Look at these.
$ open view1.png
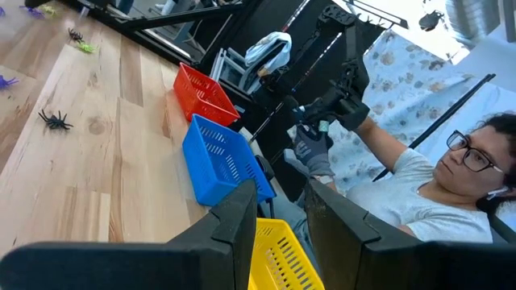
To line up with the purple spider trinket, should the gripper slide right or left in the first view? left
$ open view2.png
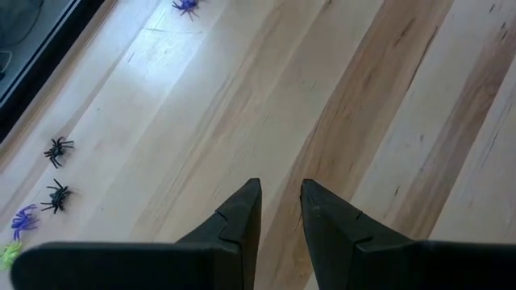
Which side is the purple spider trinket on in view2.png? left
